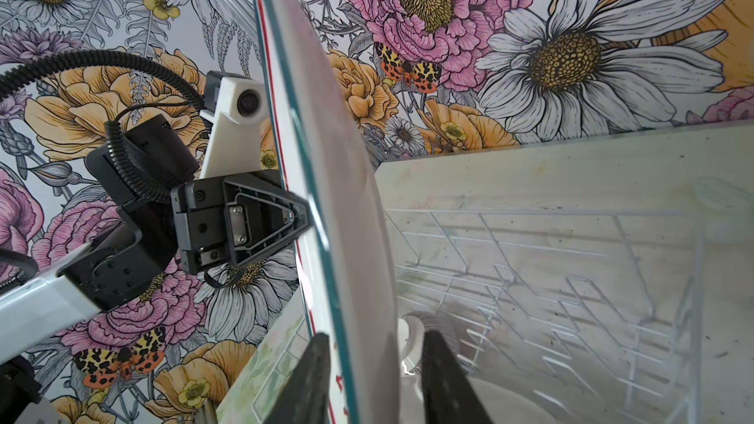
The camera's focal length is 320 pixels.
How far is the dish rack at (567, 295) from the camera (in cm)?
37.8
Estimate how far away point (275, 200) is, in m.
0.230
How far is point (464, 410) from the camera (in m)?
0.063
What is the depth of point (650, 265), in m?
0.342
